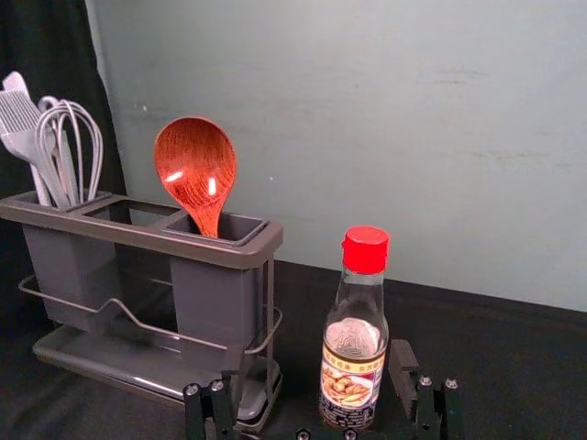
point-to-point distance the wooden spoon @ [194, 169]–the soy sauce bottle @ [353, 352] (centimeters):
17.8
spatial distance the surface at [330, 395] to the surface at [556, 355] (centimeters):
27.4
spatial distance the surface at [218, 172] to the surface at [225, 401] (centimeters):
18.6
